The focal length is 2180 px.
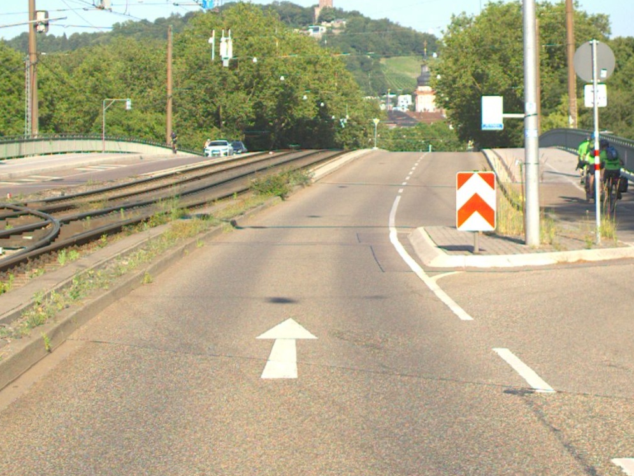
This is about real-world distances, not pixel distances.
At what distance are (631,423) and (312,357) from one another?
4090 mm

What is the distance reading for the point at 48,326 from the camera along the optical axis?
16.6 metres

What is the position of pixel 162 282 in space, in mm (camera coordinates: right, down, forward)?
(-1696, 493, 24039)

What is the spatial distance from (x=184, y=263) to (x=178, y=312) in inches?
308

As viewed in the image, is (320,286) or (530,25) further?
(530,25)

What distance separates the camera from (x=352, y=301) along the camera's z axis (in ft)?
70.1

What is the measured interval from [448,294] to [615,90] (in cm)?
915

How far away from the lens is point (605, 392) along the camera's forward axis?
45.1 feet

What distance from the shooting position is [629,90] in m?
31.1

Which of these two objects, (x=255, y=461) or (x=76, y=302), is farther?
(x=76, y=302)

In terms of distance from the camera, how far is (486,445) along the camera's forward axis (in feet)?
36.9

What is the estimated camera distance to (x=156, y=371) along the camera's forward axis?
14938 mm

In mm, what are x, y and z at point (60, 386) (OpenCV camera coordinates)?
(-1627, 935, 13890)

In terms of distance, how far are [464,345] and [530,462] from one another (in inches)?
242

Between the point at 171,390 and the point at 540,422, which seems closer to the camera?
the point at 540,422

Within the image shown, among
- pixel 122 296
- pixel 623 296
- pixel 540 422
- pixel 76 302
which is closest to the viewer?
pixel 540 422

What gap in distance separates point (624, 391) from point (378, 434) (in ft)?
8.79

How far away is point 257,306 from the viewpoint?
20.7m

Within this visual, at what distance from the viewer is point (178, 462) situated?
10565mm

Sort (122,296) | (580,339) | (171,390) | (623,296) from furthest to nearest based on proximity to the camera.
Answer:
(623,296), (122,296), (580,339), (171,390)

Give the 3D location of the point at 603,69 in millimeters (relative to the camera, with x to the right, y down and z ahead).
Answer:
(4091, -2391, 31156)

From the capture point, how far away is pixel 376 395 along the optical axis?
13397mm

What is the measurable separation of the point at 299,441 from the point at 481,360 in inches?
177
